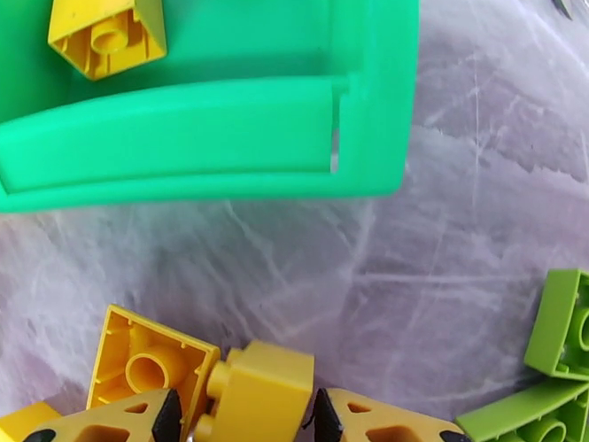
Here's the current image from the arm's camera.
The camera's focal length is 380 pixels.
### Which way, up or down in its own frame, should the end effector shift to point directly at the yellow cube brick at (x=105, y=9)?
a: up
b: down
a

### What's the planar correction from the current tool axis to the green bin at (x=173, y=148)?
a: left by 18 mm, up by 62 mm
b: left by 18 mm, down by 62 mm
a

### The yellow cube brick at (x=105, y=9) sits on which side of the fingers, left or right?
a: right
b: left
b

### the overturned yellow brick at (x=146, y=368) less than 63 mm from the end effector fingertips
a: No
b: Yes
b

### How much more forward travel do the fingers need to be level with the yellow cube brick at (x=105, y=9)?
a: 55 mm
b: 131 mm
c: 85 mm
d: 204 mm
a

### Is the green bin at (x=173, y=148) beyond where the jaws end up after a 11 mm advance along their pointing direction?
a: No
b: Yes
b

